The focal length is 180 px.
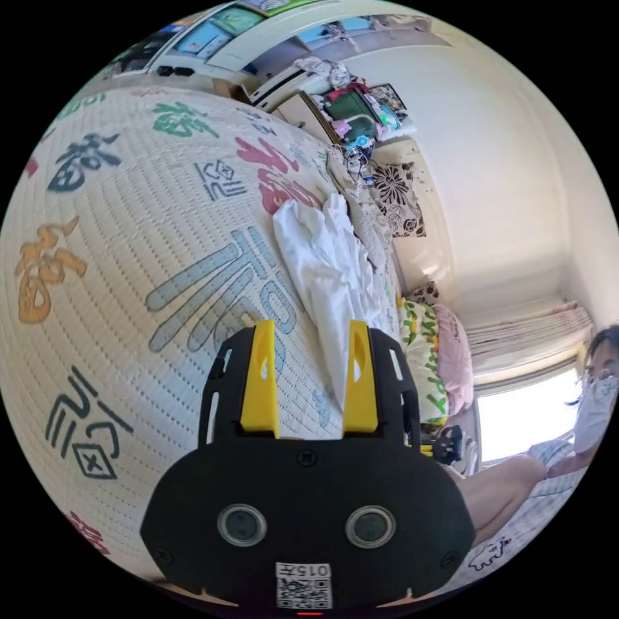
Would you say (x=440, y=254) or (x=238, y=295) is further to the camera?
(x=440, y=254)

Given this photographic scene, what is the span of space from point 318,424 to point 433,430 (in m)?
1.34

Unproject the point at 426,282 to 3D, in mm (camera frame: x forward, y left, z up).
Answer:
(1910, -1373, 397)

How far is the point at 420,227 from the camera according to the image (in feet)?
4.54

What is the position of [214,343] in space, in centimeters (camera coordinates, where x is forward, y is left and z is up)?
(15.4, 9.2, -2.6)

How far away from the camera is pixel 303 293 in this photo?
284 millimetres

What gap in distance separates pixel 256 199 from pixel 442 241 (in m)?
2.14

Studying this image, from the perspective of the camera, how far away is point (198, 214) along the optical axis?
0.501 ft

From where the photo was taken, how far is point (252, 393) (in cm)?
7.1

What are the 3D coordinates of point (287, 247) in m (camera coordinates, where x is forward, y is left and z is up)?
(0.277, 0.041, 0.107)

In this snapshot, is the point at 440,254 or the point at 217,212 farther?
the point at 440,254

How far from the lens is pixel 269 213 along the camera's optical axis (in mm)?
258

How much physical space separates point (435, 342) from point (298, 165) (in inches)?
59.47

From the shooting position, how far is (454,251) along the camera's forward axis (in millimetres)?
1622

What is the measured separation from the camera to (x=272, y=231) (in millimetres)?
259

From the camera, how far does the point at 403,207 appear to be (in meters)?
1.26

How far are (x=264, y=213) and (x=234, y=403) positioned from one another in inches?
10.63

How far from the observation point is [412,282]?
6.387ft

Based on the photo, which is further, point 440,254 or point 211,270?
point 440,254

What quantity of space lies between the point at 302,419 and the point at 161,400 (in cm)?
18.1

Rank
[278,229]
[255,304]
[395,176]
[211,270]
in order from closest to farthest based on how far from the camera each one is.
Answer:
[211,270] < [255,304] < [278,229] < [395,176]

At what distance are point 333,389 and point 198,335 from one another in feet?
0.77

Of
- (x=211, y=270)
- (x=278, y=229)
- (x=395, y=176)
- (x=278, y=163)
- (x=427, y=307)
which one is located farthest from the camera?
(x=427, y=307)
